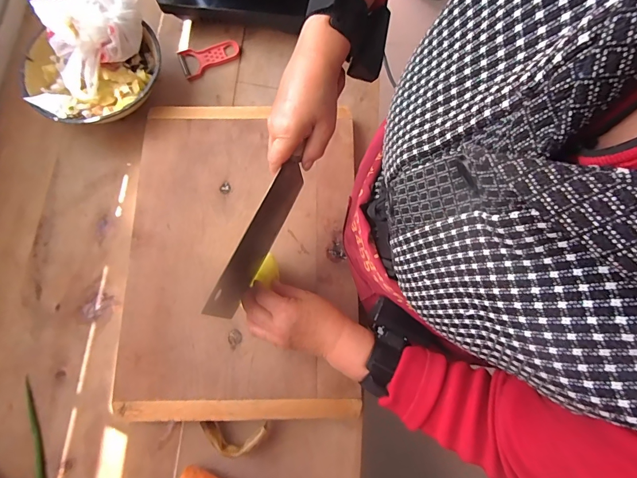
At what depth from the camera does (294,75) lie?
1.127 feet

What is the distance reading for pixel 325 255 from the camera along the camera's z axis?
0.501m

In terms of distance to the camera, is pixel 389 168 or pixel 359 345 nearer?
pixel 389 168

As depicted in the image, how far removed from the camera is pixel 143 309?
0.481 m

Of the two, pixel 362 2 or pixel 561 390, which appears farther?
pixel 362 2

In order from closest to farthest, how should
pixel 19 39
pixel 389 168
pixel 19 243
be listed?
1. pixel 389 168
2. pixel 19 243
3. pixel 19 39

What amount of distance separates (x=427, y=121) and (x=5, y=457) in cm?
64.3

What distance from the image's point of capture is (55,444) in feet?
1.547

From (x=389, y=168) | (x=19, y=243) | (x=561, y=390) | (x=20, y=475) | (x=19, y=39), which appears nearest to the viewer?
(x=561, y=390)

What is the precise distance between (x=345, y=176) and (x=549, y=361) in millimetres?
391

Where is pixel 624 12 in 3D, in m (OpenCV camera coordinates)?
(0.099, -0.073, 0.118)

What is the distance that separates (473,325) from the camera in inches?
9.13

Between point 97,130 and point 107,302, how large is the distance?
10.63 inches

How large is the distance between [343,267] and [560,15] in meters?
0.368

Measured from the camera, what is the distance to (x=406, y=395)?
359 mm

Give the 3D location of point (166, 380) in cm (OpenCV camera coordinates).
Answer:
(-19.5, 18.0, 46.2)

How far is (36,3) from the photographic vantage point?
0.452 m

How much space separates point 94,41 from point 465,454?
25.81 inches

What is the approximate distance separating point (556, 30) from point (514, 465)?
32.1cm

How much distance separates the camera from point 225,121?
0.542 metres

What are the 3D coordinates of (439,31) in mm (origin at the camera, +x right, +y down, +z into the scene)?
(78, -135, 234)

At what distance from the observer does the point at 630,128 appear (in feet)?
0.468

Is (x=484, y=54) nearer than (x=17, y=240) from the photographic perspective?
Yes
